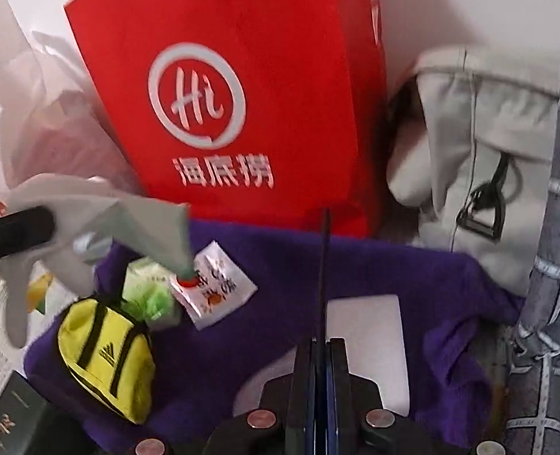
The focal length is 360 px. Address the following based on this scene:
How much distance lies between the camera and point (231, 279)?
0.303m

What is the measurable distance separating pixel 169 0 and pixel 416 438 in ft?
0.859

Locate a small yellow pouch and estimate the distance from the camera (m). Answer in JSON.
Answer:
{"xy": [109, 356], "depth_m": 0.248}

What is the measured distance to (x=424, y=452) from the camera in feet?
0.189

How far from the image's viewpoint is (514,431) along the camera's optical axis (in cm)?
14.3

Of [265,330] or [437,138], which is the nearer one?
[437,138]

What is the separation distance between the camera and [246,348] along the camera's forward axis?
0.257m

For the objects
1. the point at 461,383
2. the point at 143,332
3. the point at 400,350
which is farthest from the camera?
the point at 143,332

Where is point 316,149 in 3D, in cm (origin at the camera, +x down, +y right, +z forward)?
(-5.4, 2.4, 24.0)

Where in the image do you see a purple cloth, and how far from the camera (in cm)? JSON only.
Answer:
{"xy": [371, 270], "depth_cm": 25.8}

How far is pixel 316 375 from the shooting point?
0.321ft

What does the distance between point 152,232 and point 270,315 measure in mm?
124

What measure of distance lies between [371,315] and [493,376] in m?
0.100

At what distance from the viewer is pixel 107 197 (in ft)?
0.582

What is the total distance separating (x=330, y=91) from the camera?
208 mm

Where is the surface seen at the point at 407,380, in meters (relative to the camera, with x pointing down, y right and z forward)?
(0.089, 0.073, 0.182)

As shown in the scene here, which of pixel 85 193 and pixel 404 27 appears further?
pixel 404 27

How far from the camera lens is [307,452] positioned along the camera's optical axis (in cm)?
6.6

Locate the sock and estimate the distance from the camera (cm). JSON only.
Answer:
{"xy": [94, 218], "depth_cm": 17.1}

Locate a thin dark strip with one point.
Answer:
(322, 298)

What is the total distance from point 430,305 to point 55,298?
39.9 cm

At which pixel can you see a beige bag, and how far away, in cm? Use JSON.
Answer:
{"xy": [486, 166], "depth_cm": 20.3}
